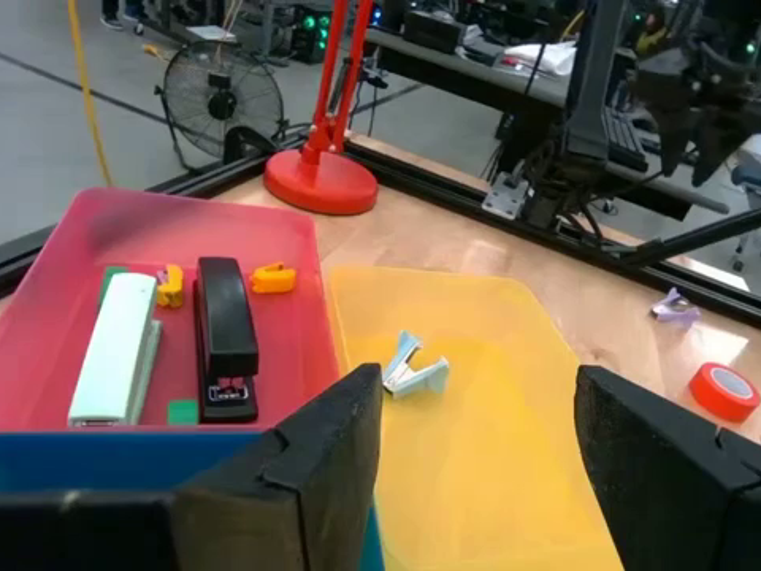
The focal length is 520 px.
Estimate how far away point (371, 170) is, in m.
0.760
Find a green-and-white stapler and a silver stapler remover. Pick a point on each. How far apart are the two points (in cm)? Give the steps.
Green-and-white stapler: at (116, 349), depth ≈ 30.9 cm
Silver stapler remover: at (400, 378), depth ≈ 40.1 cm
Gap across the image ≈ 17.0 cm
Depth gap = 40.1 - 30.9 = 9.2 cm
Distance = √(gap across the image² + depth gap²) = √(17.0² + 9.2²) = 19.3 cm
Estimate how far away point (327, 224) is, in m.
0.611
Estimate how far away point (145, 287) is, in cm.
34.7
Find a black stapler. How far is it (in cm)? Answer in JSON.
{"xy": [227, 332], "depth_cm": 33.4}
